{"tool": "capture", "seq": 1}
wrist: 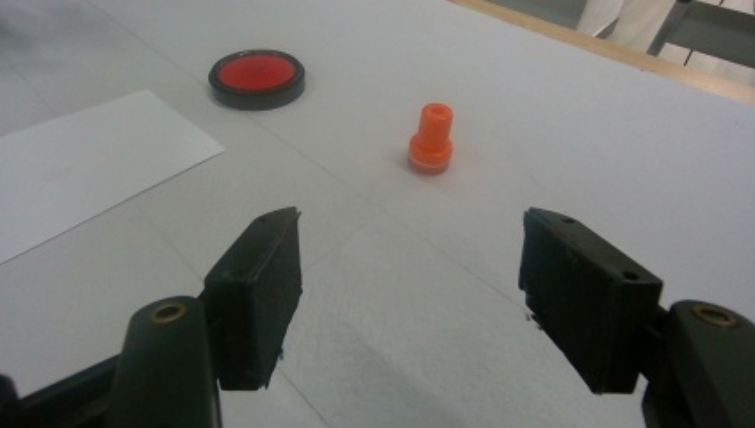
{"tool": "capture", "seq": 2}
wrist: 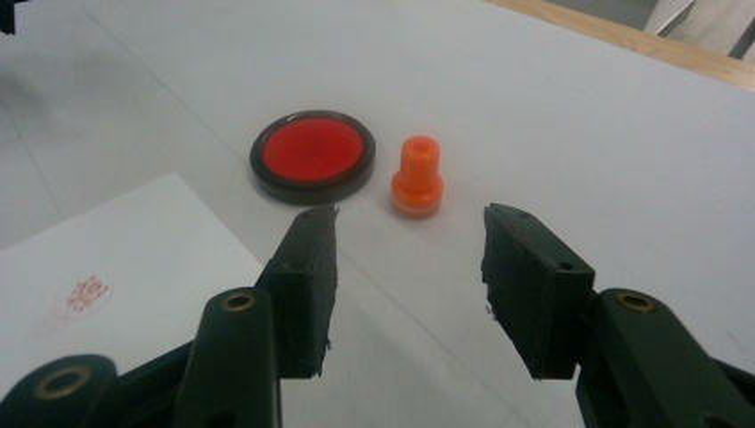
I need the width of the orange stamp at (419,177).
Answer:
2 cm.
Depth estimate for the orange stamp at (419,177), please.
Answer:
18 cm.
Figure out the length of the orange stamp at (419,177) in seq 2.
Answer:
4 cm.
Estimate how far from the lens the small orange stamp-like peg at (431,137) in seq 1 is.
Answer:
22 cm.
